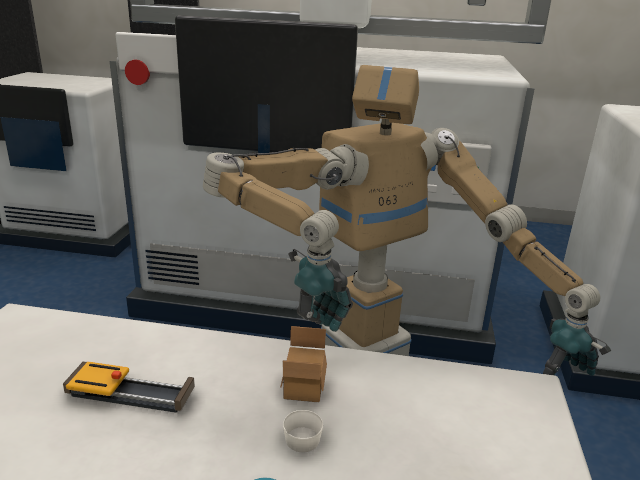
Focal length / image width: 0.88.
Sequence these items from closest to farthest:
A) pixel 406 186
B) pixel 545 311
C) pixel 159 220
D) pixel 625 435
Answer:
pixel 406 186
pixel 625 435
pixel 159 220
pixel 545 311

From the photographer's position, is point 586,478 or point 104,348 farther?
point 104,348

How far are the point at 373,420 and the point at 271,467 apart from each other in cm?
30.2

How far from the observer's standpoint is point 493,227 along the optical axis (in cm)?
181.2

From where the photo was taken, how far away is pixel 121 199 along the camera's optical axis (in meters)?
4.210

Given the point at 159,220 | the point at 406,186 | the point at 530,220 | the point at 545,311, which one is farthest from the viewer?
the point at 530,220

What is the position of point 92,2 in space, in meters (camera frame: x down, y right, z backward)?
(-2.026, -1.941, -4.838)

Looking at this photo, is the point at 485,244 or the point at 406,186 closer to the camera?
the point at 406,186

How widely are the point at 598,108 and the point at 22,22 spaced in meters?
4.535

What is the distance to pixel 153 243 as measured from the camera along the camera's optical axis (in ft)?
10.560

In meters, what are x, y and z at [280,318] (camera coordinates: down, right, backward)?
(0.444, -0.223, -3.204)

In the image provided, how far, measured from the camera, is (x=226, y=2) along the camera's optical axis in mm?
4651

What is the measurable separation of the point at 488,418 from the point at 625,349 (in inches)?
66.41

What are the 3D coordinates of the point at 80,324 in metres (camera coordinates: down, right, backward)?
(0.272, -0.771, -1.826)

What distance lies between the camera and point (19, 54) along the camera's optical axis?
4455 millimetres

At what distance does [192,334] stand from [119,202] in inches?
105.54

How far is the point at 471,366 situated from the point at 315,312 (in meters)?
0.562

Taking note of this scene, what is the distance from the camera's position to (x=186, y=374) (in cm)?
162.0

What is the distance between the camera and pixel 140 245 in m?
3.240

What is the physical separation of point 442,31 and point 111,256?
2.700m

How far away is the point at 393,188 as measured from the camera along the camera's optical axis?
1818mm

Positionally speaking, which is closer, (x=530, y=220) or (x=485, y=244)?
(x=485, y=244)

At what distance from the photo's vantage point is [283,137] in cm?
277.9
